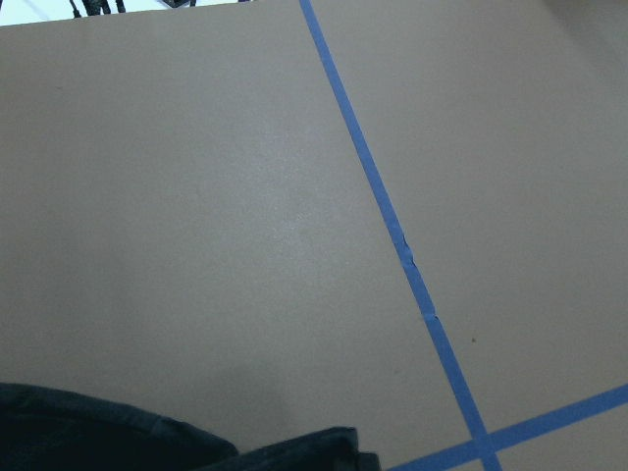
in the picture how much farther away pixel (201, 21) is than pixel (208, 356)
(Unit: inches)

5

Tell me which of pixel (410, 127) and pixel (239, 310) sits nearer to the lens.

pixel (239, 310)

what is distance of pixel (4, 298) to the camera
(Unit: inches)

11

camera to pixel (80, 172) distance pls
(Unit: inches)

12

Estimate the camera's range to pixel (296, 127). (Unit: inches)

14

